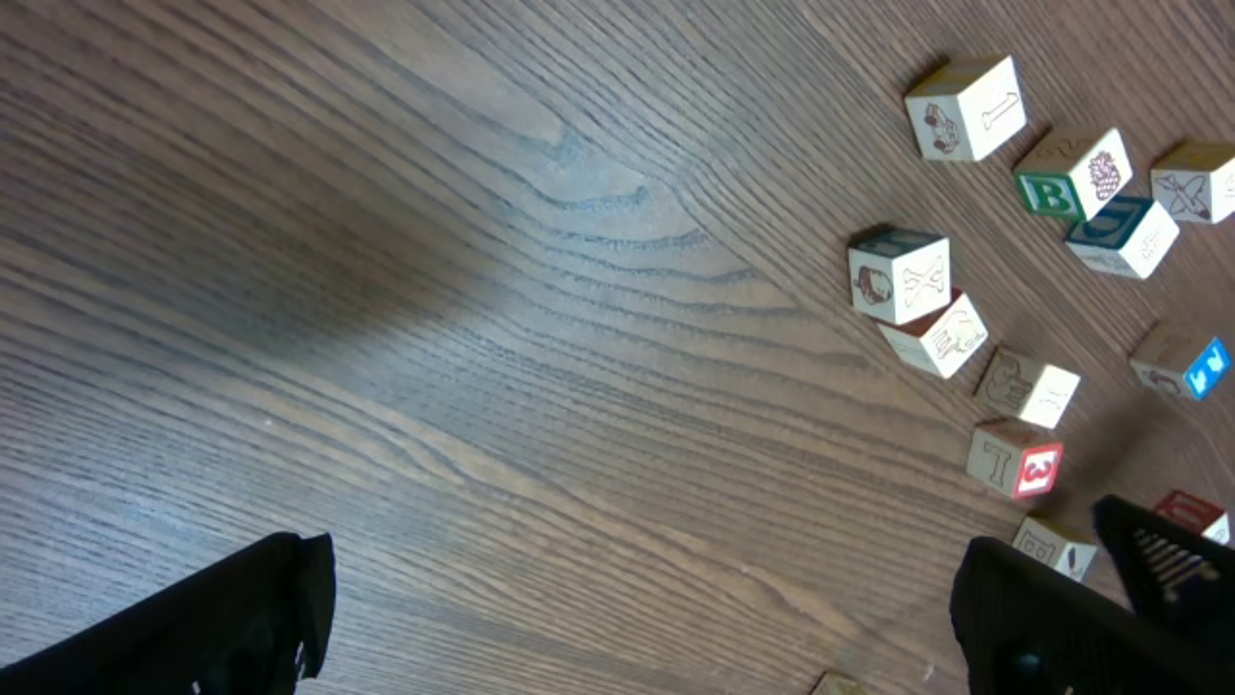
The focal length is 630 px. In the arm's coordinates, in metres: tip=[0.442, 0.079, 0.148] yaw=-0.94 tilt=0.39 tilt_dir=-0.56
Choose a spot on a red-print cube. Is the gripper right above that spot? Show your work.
Red-print cube: at (1014, 452)
Where the gripper would land: (469, 315)
Gap right in the picture ≈ 0.277 m
Gap up in the picture ≈ -0.093 m
Picture right, in the arm's axes = (cos(yaw), sin(yaw)) = (cos(-0.94), sin(-0.94)) = (0.590, -0.808)
Picture up, in the arm's axes = (-sin(yaw), cos(yaw)) = (0.808, 0.590)
Move = gap right × picture right + gap up × picture up = 0.277 × (0.590, -0.808) + (-0.093) × (0.808, 0.590) = (0.088, -0.279) m
New position = tip + move = (0.442, 0.079) + (0.088, -0.279) = (0.530, -0.200) m
Length of the move = √(0.088² + (-0.279)²) = 0.293 m
Lined up (within 0.02 m)? 0.293 ≥ 0.02, so no
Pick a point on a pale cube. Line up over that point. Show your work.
Pale cube: at (967, 103)
Where the gripper would land: (469, 315)
Gap right in the picture ≈ 0.197 m
Gap up in the picture ≈ 0.079 m
Picture right, in the arm's axes = (cos(yaw), sin(yaw)) = (cos(-0.94), sin(-0.94)) = (0.590, -0.808)
Picture up, in the arm's axes = (-sin(yaw), cos(yaw)) = (0.808, 0.590)
Move = gap right × picture right + gap up × picture up = 0.197 × (0.590, -0.808) + 0.079 × (0.808, 0.590) = (0.180, -0.113) m
New position = tip + move = (0.442, 0.079) + (0.180, -0.113) = (0.622, -0.034) m
Length of the move = √(0.180² + (-0.113)²) = 0.213 m
Lined up to begin with (within 0.02 m)? 0.213 ≥ 0.02, so no
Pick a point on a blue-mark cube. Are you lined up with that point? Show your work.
Blue-mark cube: at (1181, 358)
Where the gripper would land: (469, 315)
Gap right in the picture ≈ 0.403 m
Gap up in the picture ≈ -0.054 m
Picture right, in the arm's axes = (cos(yaw), sin(yaw)) = (cos(-0.94), sin(-0.94)) = (0.590, -0.808)
Picture up, in the arm's axes = (-sin(yaw), cos(yaw)) = (0.808, 0.590)
Move = gap right × picture right + gap up × picture up = 0.403 × (0.590, -0.808) + (-0.054) × (0.808, 0.590) = (0.194, -0.357) m
New position = tip + move = (0.442, 0.079) + (0.194, -0.357) = (0.636, -0.278) m
Length of the move = √(0.194² + (-0.357)²) = 0.406 m
Lined up (within 0.02 m)? 0.406 ≥ 0.02, so no
